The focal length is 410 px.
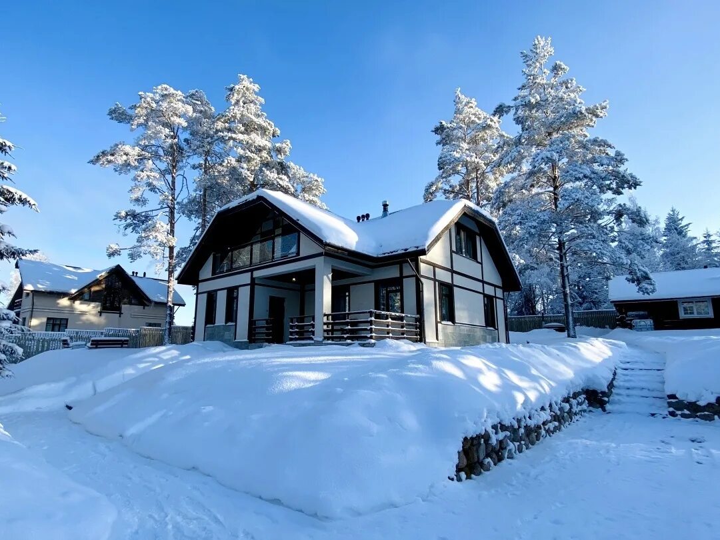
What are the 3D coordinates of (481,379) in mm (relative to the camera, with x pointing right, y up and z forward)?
(2039, -1856, 7080)

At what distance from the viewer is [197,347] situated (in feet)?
51.7

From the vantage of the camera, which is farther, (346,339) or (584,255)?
(584,255)

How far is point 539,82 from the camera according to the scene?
23.7 m

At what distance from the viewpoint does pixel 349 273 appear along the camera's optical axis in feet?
54.9

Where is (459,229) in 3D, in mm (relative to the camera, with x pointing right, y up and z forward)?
(4339, 1796, 18400)

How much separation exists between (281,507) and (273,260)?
13.1 metres

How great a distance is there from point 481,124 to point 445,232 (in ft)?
47.7

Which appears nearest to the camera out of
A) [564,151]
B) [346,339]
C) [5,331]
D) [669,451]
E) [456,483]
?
[456,483]

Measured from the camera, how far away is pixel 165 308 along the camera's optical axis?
110 ft

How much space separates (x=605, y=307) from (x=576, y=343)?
23329 mm

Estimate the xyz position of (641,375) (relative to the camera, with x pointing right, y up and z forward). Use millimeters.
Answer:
(7933, -2997, 12056)

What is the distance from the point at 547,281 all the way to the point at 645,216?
24.1 ft

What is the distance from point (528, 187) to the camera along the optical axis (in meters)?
22.9

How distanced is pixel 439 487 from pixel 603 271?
20.9 metres

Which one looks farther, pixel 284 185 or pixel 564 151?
pixel 284 185

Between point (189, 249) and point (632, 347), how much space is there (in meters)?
23.6

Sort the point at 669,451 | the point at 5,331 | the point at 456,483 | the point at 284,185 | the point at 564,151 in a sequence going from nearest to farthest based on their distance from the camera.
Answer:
1. the point at 456,483
2. the point at 669,451
3. the point at 5,331
4. the point at 564,151
5. the point at 284,185

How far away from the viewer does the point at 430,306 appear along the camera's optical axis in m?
15.4

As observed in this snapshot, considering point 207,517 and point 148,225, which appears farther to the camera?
point 148,225

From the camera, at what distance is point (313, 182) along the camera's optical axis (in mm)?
28400

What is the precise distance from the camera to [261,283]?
58.0 ft

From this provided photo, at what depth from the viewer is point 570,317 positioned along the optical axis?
21.8m
